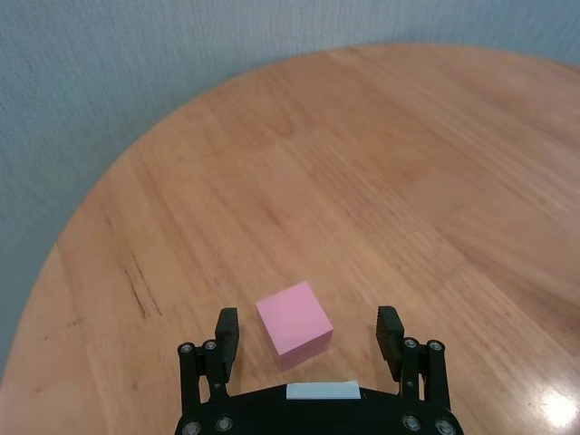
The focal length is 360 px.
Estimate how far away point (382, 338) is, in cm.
15.8
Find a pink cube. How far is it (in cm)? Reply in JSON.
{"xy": [299, 326], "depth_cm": 17.3}
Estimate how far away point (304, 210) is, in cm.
25.7
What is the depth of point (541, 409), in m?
0.178
